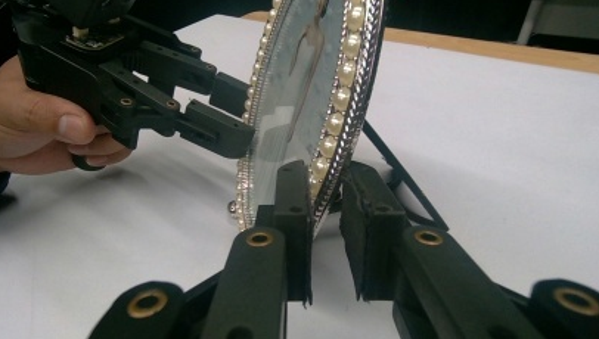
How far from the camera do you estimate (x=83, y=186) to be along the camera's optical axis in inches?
10.21

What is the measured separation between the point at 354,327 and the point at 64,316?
16.1 centimetres

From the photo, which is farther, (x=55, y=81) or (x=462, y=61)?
(x=462, y=61)

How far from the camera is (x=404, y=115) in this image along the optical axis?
29.4cm

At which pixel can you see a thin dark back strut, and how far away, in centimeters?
(397, 168), 24.0 centimeters

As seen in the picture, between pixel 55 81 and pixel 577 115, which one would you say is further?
pixel 577 115

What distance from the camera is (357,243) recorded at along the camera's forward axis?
80 millimetres

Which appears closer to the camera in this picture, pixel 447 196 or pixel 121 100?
pixel 121 100

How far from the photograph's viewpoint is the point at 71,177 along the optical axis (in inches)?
10.60

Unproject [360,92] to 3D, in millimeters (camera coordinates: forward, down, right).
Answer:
(95, -23, 18)

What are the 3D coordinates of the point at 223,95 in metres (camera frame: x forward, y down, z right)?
(0.210, -0.049, -0.050)

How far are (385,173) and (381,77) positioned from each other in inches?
5.96

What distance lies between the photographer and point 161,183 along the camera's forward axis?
0.832 ft

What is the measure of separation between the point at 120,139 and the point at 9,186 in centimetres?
15.3

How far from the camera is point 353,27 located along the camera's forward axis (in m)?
0.093

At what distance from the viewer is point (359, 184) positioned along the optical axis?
0.290 feet

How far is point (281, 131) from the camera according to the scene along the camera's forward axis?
173 millimetres

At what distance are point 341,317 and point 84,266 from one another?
6.42 inches
